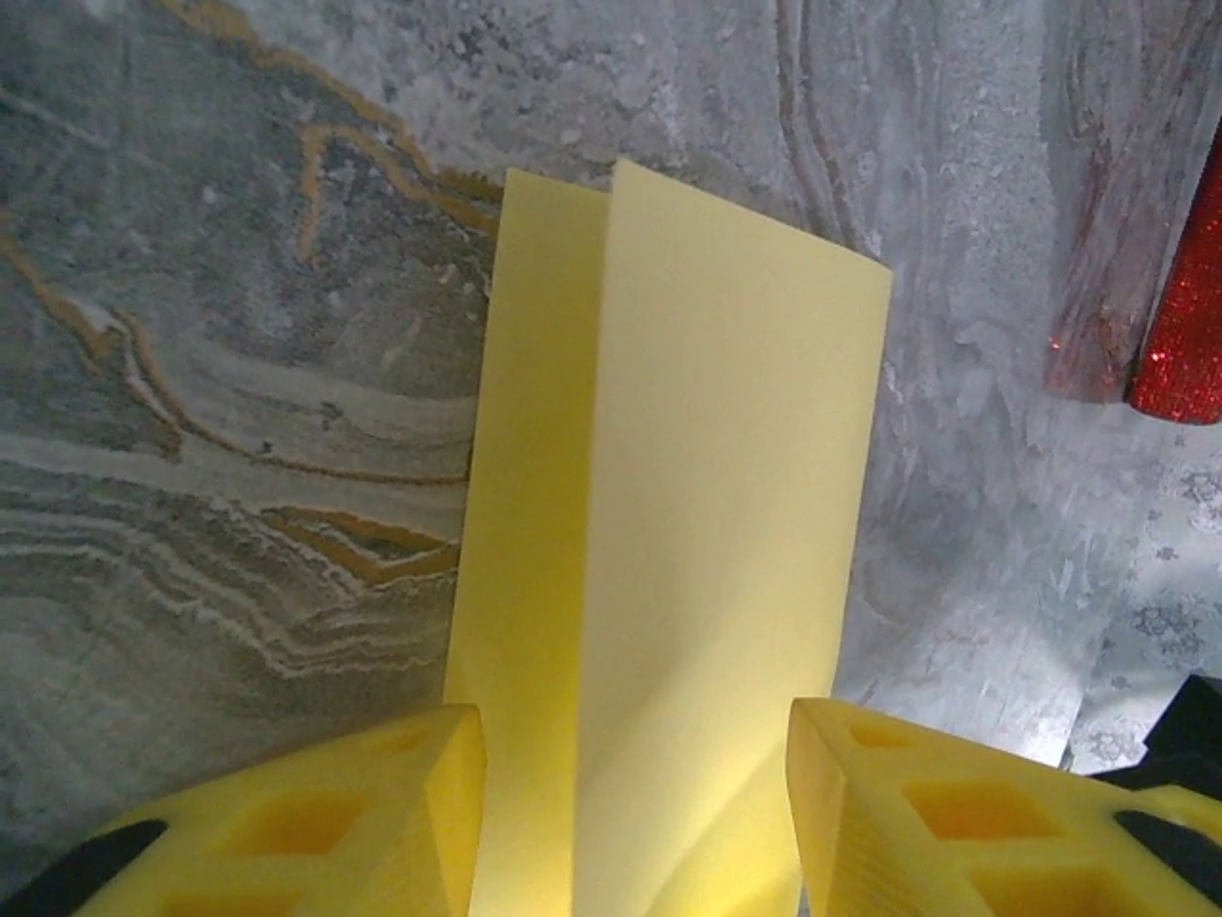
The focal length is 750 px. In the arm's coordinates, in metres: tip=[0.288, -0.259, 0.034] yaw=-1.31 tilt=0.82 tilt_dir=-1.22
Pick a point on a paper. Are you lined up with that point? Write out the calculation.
Paper: at (669, 478)
Going straight down, the gripper lands at: (573, 703)
Error right in the image ≈ 0.020 m
Error up in the image ≈ 0.026 m
Image right, in the arm's axes = (cos(yaw), sin(yaw)) = (cos(-1.31), sin(-1.31)) = (0.258, -0.966)
Image up, in the arm's axes = (-sin(yaw), cos(yaw)) = (0.966, 0.258)
Move = error right × image right + error up × image up = 0.020 × (0.258, -0.966) + 0.026 × (0.966, 0.258) = (0.030, -0.013) m
Goal = tip + move = (0.288, -0.259) + (0.030, -0.013) = (0.318, -0.272) m
Distance to move = √(0.030² + (-0.013)²) = 0.033 m
Lined up (within 0.02 m)? 0.033 ≥ 0.02, so no
